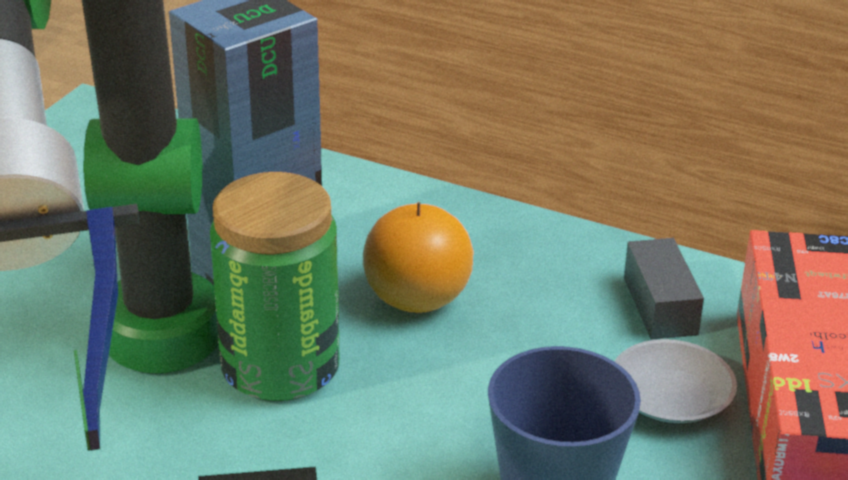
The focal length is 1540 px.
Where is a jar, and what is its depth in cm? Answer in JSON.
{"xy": [276, 285], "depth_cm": 90.7}
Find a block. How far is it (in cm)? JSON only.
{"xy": [663, 288], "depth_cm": 101.7}
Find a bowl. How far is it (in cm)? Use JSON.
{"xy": [679, 380], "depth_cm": 98.2}
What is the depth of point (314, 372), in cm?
95.7
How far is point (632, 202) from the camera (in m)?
1.530
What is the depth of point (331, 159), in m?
1.203
